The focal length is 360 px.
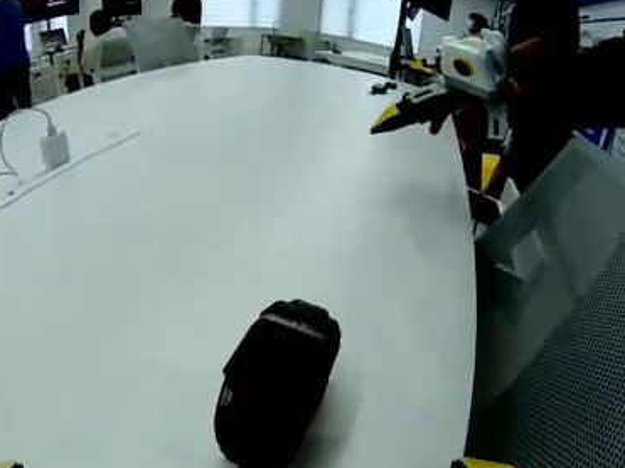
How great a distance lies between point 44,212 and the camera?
35.1cm

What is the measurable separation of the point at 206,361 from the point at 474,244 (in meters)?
0.357

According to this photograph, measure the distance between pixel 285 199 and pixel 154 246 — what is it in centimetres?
17.1

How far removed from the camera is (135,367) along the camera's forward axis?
0.212m

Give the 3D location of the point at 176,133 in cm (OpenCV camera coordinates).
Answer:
(-23.8, -18.9, 60.2)

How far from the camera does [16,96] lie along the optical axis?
82.83 inches

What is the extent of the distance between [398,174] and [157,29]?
146.1 centimetres

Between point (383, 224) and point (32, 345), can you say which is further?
point (383, 224)

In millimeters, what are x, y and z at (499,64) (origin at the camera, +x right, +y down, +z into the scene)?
(215, -196, 334)

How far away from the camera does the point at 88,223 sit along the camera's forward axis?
34.3 cm

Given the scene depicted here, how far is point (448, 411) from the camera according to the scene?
0.737 feet

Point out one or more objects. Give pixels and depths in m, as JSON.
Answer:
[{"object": "computer mouse", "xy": [275, 381], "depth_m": 0.147}]

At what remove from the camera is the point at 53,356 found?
0.660 feet

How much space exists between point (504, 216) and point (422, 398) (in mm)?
285

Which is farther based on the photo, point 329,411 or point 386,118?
point 386,118

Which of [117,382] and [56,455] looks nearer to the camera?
[56,455]

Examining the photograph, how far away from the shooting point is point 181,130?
0.622 meters

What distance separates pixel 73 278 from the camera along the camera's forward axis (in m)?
0.271
